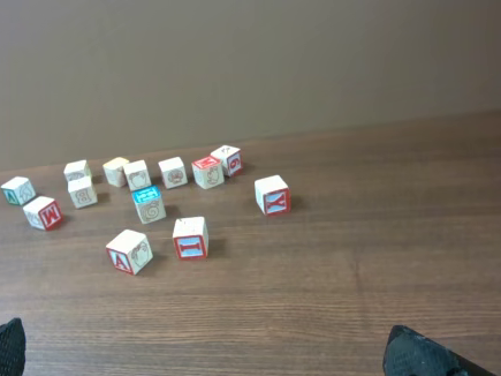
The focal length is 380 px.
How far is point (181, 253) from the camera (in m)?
0.371
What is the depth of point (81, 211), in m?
0.496
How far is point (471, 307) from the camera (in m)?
0.270
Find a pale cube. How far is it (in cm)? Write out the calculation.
Location: (17, 189)
Edges: (5, 197), (31, 184)
Span in pixels = sqrt((31 - 5)^2 + (197 - 184)^2) = 29 px
True span: about 4.1 cm
Depth = focal length * true span / span in pixels = 380 * 4.1 / 29 = 53.7 cm
